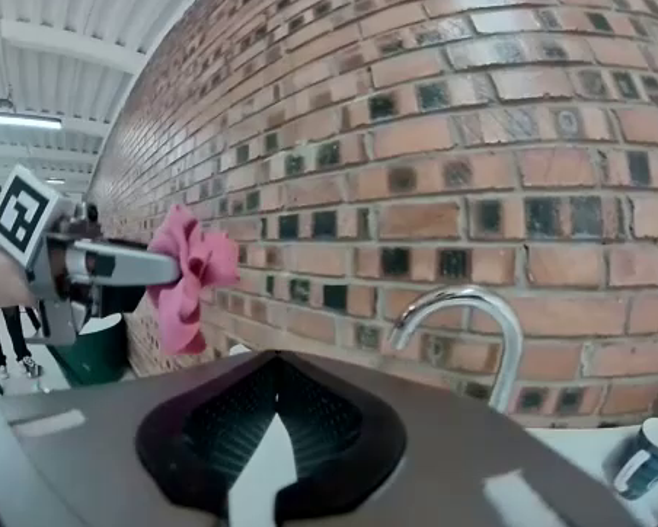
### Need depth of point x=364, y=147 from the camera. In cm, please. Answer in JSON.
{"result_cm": 32.7}

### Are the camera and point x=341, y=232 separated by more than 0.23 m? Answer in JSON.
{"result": true}

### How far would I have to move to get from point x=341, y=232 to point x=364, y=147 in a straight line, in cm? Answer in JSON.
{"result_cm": 14.1}

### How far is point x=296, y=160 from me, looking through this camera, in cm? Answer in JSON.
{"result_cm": 38.7}

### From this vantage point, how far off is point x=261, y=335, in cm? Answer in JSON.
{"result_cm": 47.5}

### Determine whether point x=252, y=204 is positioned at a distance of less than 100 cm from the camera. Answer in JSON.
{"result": true}

